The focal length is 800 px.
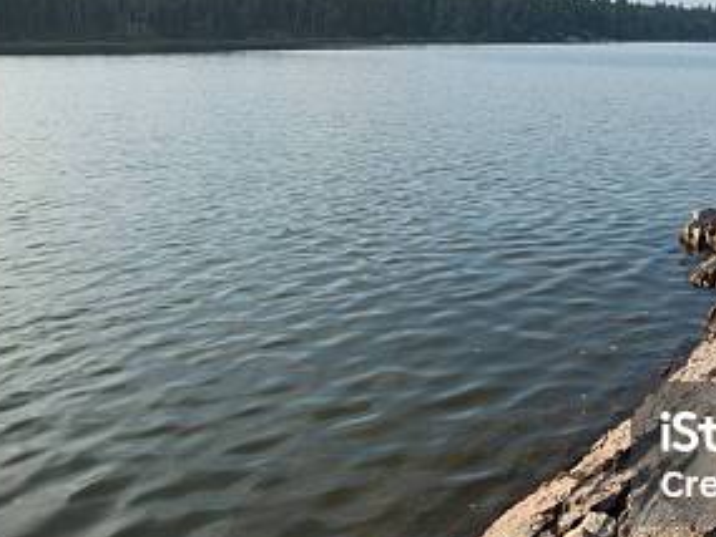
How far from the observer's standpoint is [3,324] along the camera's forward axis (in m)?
13.8

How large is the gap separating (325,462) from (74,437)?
304 centimetres

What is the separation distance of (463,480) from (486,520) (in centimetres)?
78

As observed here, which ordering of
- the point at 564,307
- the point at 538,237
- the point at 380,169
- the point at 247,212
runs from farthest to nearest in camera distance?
the point at 380,169, the point at 247,212, the point at 538,237, the point at 564,307

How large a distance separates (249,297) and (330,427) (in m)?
5.36

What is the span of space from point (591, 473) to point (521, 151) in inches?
1034

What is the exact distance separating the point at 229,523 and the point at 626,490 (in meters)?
4.04

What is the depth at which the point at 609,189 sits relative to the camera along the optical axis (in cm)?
2385

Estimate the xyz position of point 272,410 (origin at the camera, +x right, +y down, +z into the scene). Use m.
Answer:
(-1.03, 1.81, 10.45)

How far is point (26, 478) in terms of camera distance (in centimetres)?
926

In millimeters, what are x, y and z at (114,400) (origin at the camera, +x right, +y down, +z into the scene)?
(-3062, 1713, 10955)

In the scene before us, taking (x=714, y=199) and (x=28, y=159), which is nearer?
(x=714, y=199)

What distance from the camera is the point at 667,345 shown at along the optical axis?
11934 millimetres

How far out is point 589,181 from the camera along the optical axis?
2508cm

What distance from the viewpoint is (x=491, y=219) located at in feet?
66.7

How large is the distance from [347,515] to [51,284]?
9679 mm

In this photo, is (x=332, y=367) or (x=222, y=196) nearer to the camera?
(x=332, y=367)

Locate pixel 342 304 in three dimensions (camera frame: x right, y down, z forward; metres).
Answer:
(-0.20, 0.65, 14.28)

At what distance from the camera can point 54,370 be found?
11953 mm

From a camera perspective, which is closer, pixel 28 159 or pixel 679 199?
pixel 679 199

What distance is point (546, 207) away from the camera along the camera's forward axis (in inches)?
849

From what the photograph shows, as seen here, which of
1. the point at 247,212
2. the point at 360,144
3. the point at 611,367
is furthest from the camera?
the point at 360,144

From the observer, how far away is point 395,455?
924 centimetres
